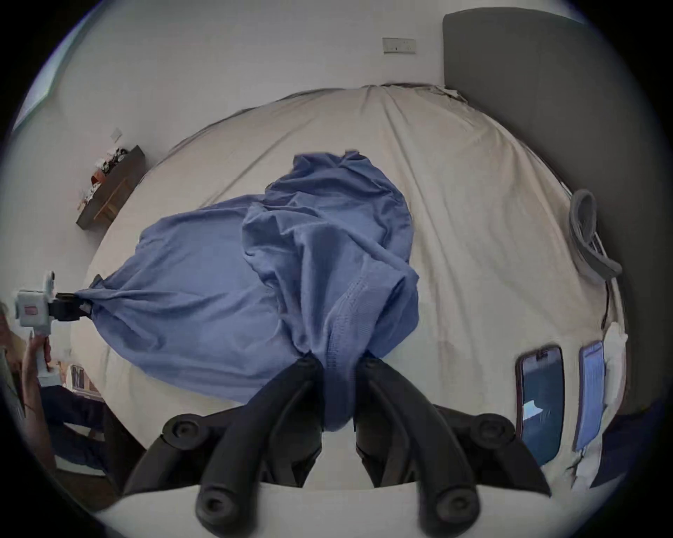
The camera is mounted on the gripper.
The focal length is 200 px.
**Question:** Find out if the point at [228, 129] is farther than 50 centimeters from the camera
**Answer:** yes

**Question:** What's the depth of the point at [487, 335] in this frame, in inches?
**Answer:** The camera is 6.6 inches from the point at [487, 335].

